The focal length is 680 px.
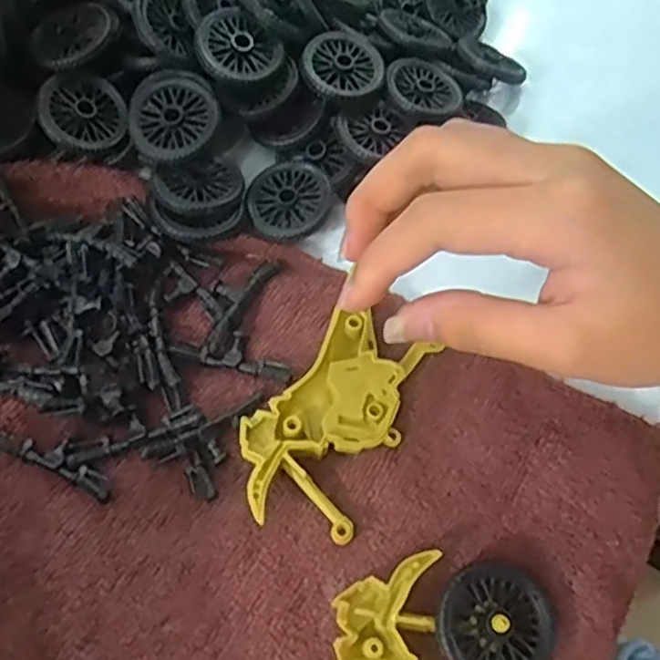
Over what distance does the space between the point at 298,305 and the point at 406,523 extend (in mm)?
95

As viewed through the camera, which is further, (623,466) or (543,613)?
(623,466)

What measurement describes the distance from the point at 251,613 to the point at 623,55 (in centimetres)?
34.3

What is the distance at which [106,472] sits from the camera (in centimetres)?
24.4

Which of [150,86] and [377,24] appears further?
[377,24]

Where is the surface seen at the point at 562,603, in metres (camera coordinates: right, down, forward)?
(0.079, 0.093, 0.231)

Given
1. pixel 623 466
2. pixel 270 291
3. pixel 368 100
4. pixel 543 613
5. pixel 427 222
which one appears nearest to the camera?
pixel 427 222

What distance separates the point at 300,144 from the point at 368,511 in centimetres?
16.3

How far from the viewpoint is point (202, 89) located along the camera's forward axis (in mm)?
289

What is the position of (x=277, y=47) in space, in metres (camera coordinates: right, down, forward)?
(-0.023, -0.124, 0.300)

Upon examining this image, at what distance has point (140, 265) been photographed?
27.7 centimetres

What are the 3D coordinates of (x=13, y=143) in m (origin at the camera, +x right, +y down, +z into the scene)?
(-0.134, -0.079, 0.289)

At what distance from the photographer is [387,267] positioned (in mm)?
212

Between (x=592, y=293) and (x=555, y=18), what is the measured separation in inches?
9.79

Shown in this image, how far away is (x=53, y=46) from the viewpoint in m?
0.293

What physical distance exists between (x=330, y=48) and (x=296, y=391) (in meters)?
0.158

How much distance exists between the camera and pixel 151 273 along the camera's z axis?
27.8 centimetres

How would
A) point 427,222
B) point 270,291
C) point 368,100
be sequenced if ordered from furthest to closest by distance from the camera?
1. point 368,100
2. point 270,291
3. point 427,222

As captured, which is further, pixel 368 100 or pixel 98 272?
pixel 368 100

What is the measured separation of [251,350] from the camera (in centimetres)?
26.8

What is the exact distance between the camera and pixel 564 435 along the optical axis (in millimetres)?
255

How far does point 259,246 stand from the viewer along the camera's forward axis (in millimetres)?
290

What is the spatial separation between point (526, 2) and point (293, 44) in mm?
158
